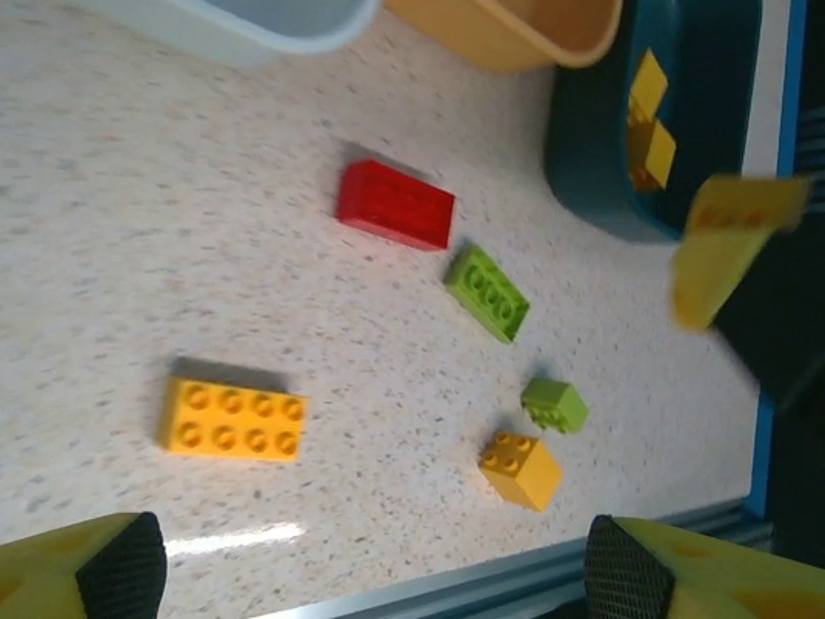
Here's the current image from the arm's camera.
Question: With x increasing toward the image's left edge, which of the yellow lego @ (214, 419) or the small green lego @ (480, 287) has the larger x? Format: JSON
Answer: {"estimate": "the yellow lego"}

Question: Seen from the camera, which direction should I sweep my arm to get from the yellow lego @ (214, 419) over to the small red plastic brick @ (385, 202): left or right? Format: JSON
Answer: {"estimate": "right"}

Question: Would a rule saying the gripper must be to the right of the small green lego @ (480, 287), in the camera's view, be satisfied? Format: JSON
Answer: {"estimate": "no"}

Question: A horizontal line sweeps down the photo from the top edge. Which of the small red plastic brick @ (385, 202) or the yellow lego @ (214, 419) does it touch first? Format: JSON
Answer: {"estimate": "the small red plastic brick"}

